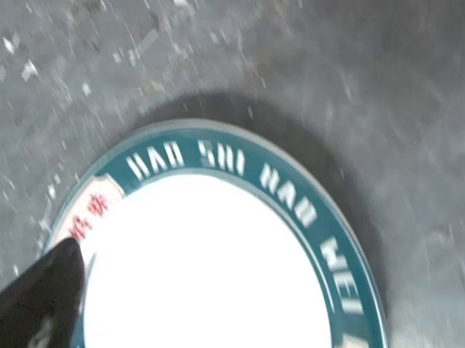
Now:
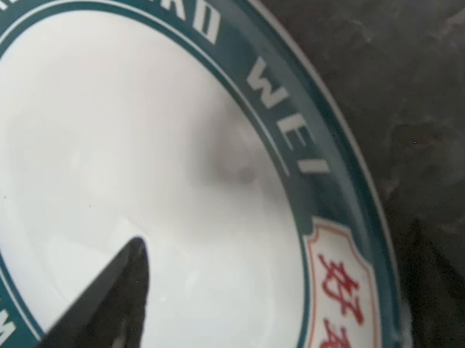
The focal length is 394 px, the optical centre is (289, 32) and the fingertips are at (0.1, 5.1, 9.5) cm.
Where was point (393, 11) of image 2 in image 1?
[398, 227]
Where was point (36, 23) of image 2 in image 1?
[178, 175]
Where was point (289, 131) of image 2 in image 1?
[340, 284]
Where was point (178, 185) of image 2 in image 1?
[250, 292]
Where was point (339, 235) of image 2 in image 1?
out of view
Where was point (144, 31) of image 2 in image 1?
[261, 206]
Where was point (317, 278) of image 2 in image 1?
out of view
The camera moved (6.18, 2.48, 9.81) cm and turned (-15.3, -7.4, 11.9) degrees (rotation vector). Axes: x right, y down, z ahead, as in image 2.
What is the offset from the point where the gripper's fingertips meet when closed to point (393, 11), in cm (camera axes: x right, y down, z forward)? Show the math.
In image 1: (398, 227)
Lens distortion: small
With the camera's turn undone = (398, 227) rotated by (15.3, 7.4, -11.9) degrees = (470, 86)
Parallax in x = 470 - 393 = 77 px
Pixels from centre = 470 - 289 = 181 px
Depth = (focal length · move right - pixels from centre · move ahead) / parallax = (394 · 6.18 - 181 · 9.81) / 77 = (2434.92 - 1775.61) / 77 = 659.31 / 77 = 8.6 cm
Right of the camera = (x - centre x) · depth / focal length = (393 - 289) · 8.6 / 394 = 2.3 cm
Down from the camera = (y - centre y) · depth / focal length = (11 - 32) · 8.6 / 394 = -0.5 cm
From the fingertips = (right, down, depth) - fingertips = (2.3, -0.5, 8.6) - (0.1, 5.1, 9.5) = (2.2, -5.6, -0.9) cm
Is that point where the fingertips would close? no
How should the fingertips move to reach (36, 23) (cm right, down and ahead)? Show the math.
In image 1: (178, 175)
Lens distortion: small
With the camera's turn undone = (178, 175) rotated by (15.3, 7.4, -11.9) degrees = (255, 76)
Parallax in x = 255 - 36 = 219 px
Pixels from centre = 255 - 289 = -34 px
Depth = (focal length · move right - pixels from centre · move ahead) / parallax = (394 · 6.18 - (-34) · 9.81) / 219 = (2434.92 - (-333.54)) / 219 = 2768.46 / 219 = 12.6 cm
Right of the camera = (x - centre x) · depth / focal length = (36 - 289) · 12.6 / 394 = -8.1 cm
Down from the camera = (y - centre y) · depth / focal length = (23 - 32) · 12.6 / 394 = -0.3 cm
From the fingertips = (right, down, depth) - fingertips = (-8.1, -0.3, 12.6) - (0.1, 5.1, 9.5) = (-8.2, -5.4, 3.1) cm
Is that point where the fingertips would close? no
